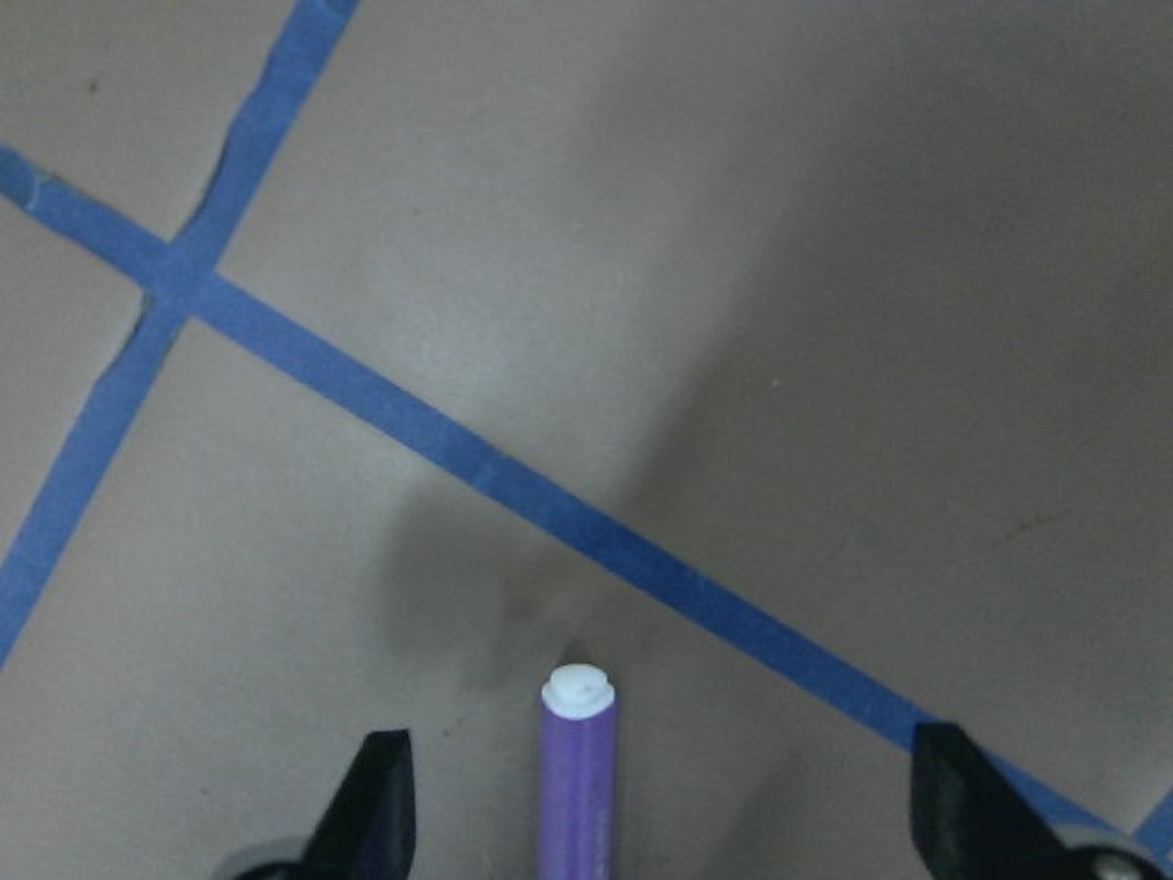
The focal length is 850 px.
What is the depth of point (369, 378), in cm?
17.0
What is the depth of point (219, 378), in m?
0.17
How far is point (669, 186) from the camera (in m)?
0.16
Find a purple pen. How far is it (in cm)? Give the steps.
Pixel: (580, 714)
Endpoints: (541, 771), (613, 772)
Span in the image = sqrt((613 - 541)**2 + (772 - 771)**2) = 72 px
Real span ~ 1.5 cm
Distance = focal length * real span / span in the image = 850 * 1.5 / 72 = 17.7 cm
